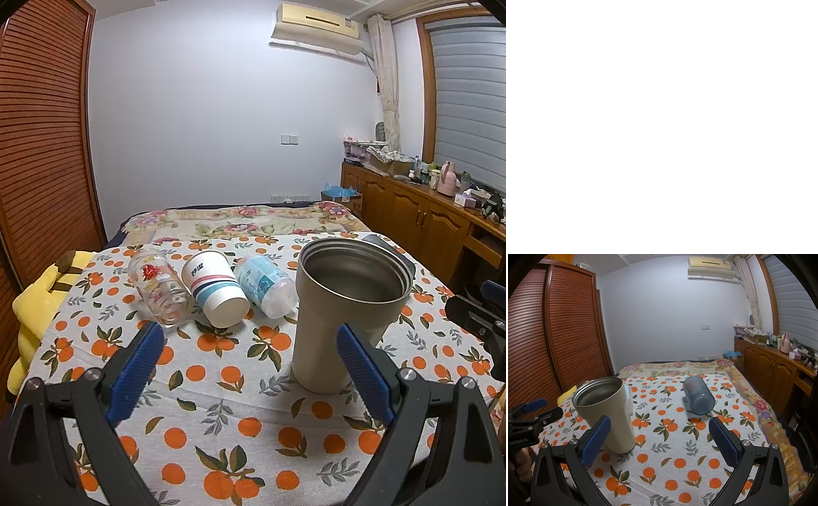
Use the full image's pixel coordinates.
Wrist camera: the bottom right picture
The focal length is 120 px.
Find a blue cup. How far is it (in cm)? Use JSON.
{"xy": [698, 397], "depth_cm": 25.3}
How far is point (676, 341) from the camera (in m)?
2.109
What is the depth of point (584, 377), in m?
0.992
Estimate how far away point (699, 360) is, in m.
2.205
